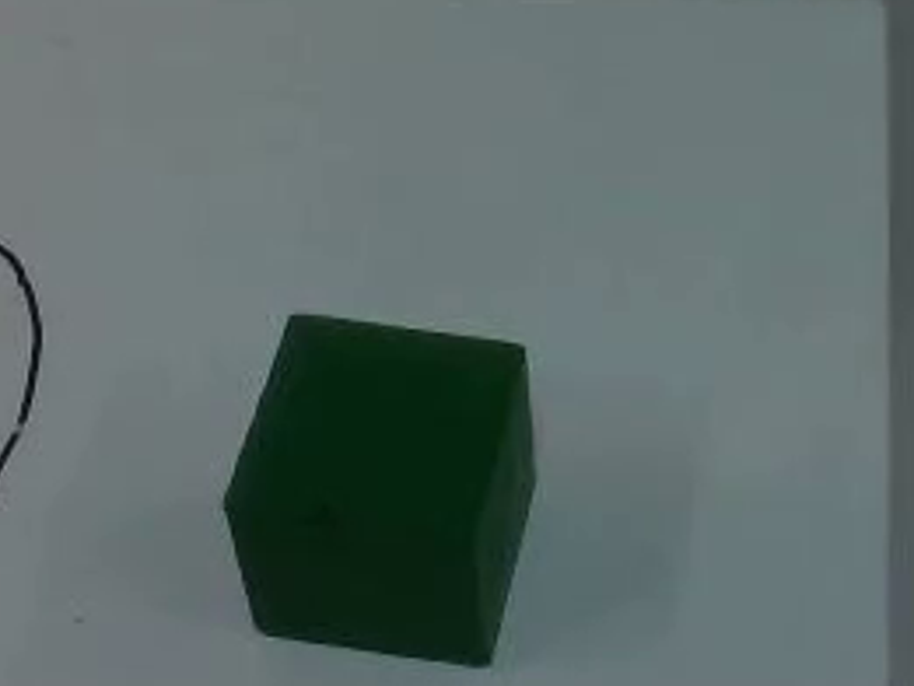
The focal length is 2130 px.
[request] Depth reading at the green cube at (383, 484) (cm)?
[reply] Depth: 39.9 cm.
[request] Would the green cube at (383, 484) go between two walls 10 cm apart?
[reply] yes
